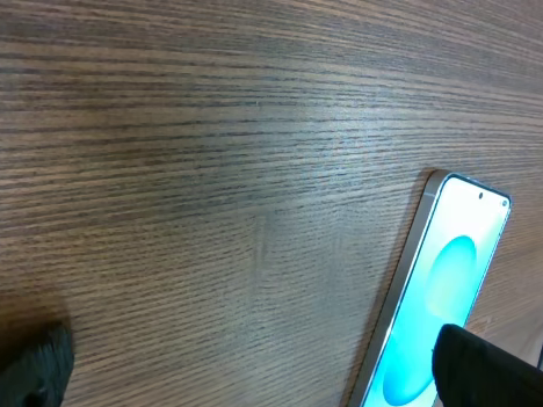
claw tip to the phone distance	0.130 meters
